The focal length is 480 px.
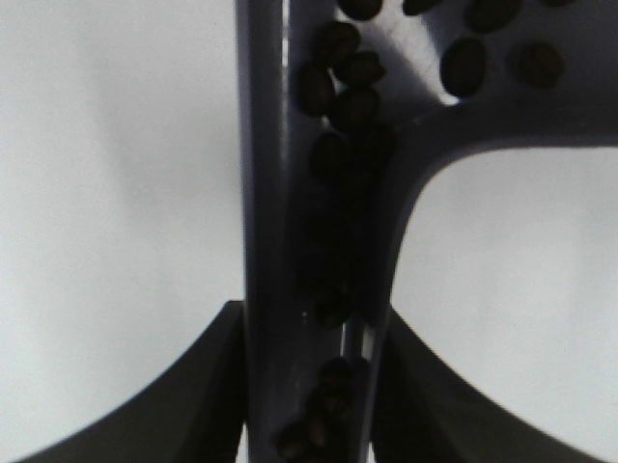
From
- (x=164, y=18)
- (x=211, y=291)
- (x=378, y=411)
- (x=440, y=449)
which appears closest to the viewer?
(x=440, y=449)

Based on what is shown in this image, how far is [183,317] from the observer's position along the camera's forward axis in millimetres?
191

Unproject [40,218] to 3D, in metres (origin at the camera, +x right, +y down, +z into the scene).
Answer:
(-0.097, 0.003, 0.174)

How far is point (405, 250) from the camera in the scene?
6.84 inches

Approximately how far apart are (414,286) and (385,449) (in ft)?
0.291

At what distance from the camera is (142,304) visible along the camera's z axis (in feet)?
0.620

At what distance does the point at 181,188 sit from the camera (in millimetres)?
166

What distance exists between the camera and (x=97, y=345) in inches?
7.84

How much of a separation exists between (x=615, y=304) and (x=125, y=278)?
0.609 ft

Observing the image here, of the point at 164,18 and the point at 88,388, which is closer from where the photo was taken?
the point at 164,18

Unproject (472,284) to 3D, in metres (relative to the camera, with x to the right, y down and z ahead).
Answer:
(0.062, 0.028, 0.179)

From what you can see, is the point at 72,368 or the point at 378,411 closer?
the point at 378,411

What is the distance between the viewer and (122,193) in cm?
16.7

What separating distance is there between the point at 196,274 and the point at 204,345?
0.303 feet

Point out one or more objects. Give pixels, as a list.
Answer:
- coffee bean load (333, 92)

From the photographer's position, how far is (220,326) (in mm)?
100

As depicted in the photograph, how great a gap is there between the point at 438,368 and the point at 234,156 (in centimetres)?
10.0

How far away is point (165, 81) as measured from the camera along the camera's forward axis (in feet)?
0.490
